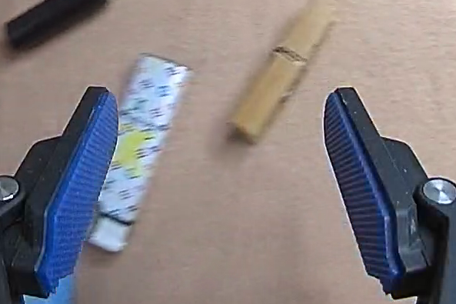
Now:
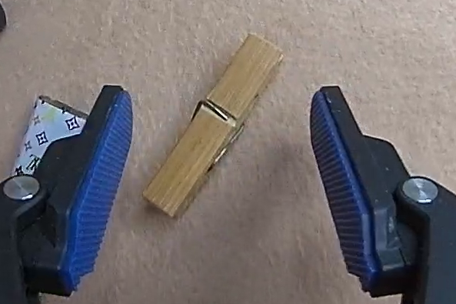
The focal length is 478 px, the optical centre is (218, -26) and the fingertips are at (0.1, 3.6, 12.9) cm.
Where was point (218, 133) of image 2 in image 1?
[289, 72]
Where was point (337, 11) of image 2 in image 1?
out of view
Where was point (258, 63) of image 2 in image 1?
[316, 22]
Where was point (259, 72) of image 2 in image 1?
[317, 28]
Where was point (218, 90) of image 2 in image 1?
[286, 42]
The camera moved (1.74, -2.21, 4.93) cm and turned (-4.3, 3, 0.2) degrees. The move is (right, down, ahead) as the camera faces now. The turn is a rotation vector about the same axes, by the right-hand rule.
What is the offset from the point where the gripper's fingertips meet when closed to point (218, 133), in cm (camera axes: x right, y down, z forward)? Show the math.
Match in image 1: (289, 72)
Lens distortion: small
With the camera's turn undone = (289, 72) rotated by (4.3, -3, -0.2) degrees = (263, 34)
Disparity in y = 34 - 133 = -99 px
Pixels from centre = 34 - (-26) = 60 px
Depth = (focal length * move down - pixels from centre * move ahead) / disparity = (478 * (-2.21) - 60 * 4.93) / (-99) = (-1056.38 - 295.8) / (-99) = -1352.18 / (-99) = 13.7 cm
Right of the camera = (x - centre x) * depth / focal length = (218 - 218) * 13.7 / 478 = 0.0 cm
Down from the camera = (y - centre y) * depth / focal length = (133 - (-26)) * 13.7 / 478 = 4.6 cm
From the fingertips = (right, down, depth) - fingertips = (0.0, 4.6, 13.7) - (0.1, 3.6, 12.9) = (-0.1, 1.0, 0.8) cm
Between the fingers? maybe
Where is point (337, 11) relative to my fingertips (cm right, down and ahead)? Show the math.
Match in image 1: out of view, so can't triangulate
Estimated depth: about 15.0 cm
Right of the camera = (x - centre x) * depth / focal length = (337 - 218) * 15.0 / 478 = 3.7 cm
Down from the camera = (y - centre y) * depth / focal length = (11 - (-26)) * 15.0 / 478 = 1.2 cm
From the fingertips = (right, down, depth) - fingertips = (3.7, 1.2, 15.0) - (0.1, 3.6, 12.9) = (3.6, -2.4, 2.1) cm
Between the fingers? no
